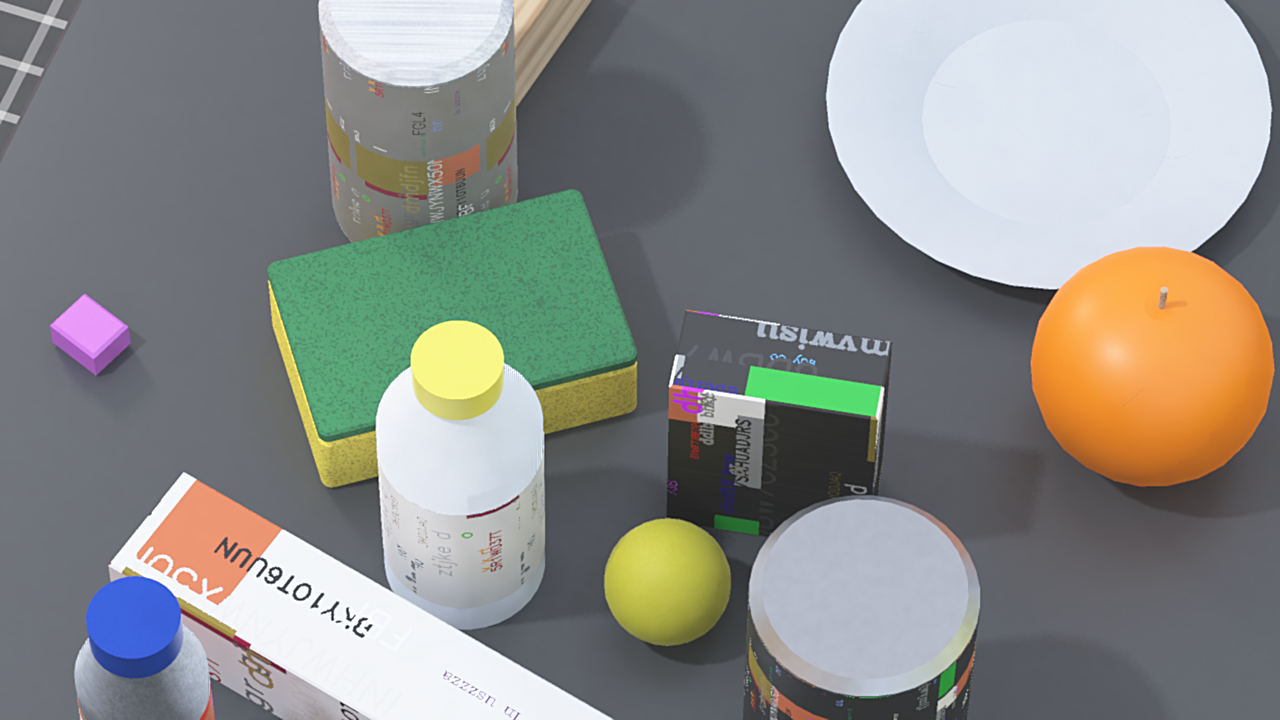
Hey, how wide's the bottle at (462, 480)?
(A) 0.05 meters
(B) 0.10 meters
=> (A) 0.05 meters
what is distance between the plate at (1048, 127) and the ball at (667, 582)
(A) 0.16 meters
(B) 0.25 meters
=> (B) 0.25 meters
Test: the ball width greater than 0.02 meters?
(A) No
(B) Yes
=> (B) Yes
